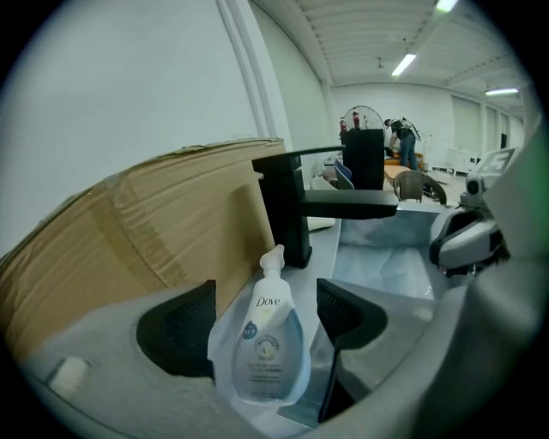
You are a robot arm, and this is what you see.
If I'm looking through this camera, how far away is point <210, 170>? The depth is 13.4 cm.
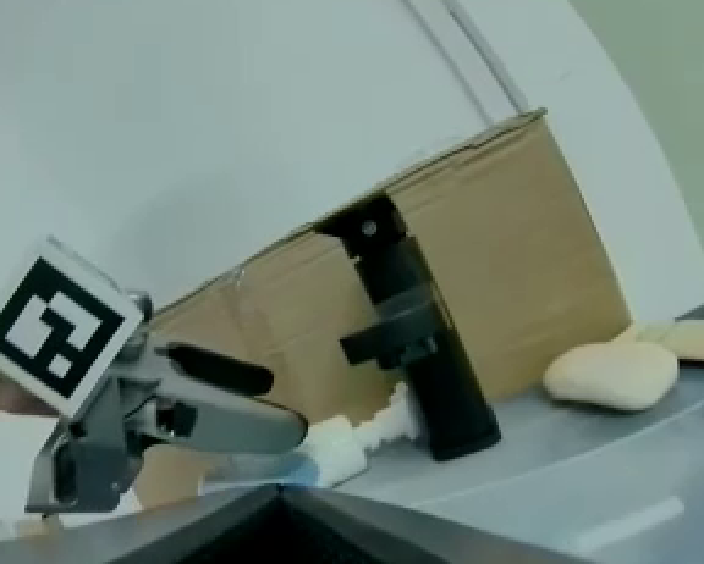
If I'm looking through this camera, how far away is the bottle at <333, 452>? The depth is 24.2 cm.
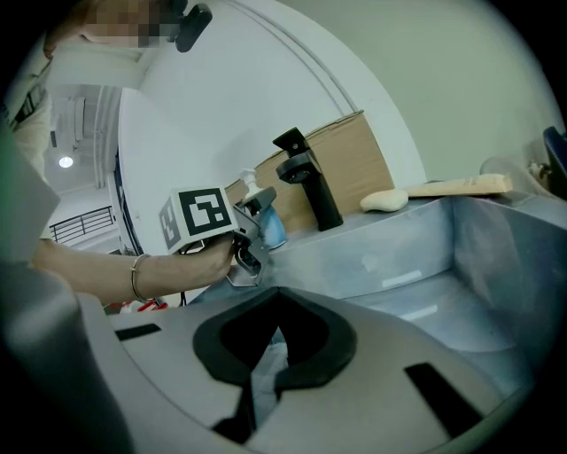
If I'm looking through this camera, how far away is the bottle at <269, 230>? The depth is 24.9 cm.
